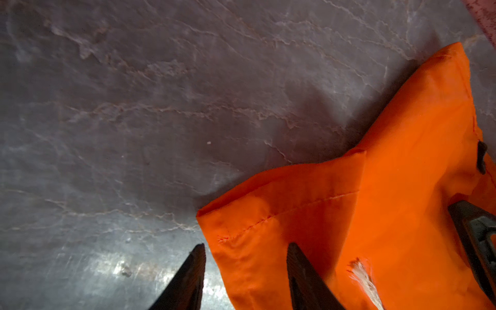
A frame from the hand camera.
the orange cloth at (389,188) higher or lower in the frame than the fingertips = higher
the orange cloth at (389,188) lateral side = right
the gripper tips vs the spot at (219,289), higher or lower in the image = higher
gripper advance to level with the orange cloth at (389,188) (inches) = 2.0
